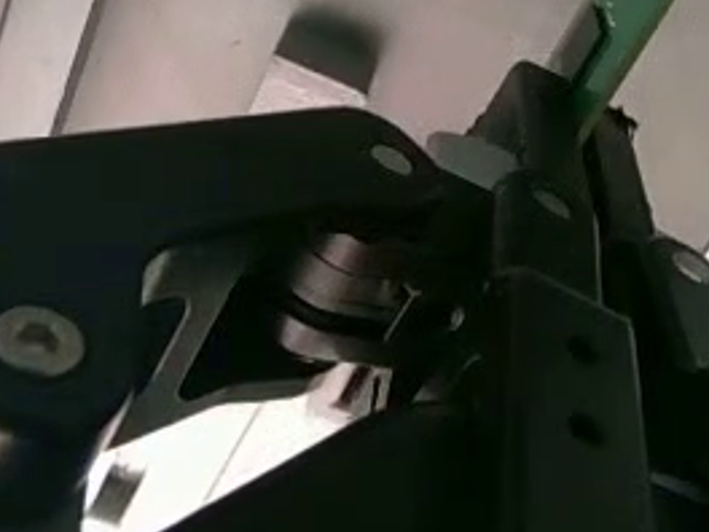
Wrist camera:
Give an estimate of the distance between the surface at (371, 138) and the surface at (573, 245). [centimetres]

2.6

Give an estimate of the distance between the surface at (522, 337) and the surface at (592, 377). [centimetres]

0.7

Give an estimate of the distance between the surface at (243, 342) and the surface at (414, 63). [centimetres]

8.8

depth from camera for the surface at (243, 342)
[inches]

4.5

